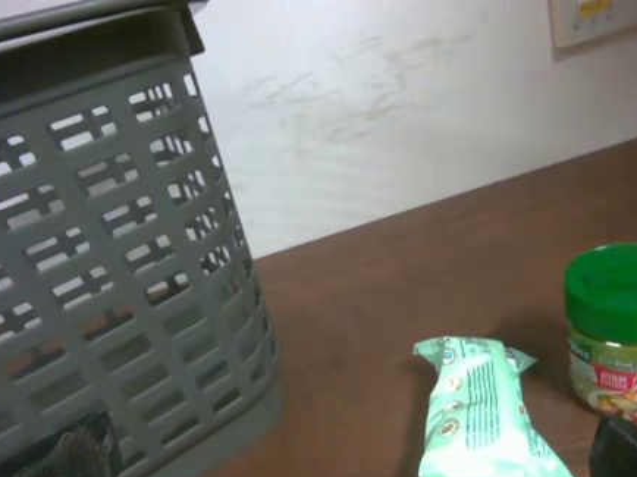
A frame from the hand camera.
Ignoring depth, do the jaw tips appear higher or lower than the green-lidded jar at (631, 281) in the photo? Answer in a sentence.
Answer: In the photo, the jaw tips appear lower than the green-lidded jar at (631, 281).
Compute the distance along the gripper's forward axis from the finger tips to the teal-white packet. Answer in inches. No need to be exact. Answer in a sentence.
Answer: The along-axis distance from the fingertips to the teal-white packet works out to 4 inches.
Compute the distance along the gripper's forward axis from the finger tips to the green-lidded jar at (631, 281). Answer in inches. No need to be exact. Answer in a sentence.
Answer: The along-axis distance from the fingertips to the green-lidded jar works out to 6 inches.
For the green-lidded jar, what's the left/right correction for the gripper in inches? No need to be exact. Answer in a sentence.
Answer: For the fingers to line up with the green-lidded jar, the hand should shift 6 inches to the right.
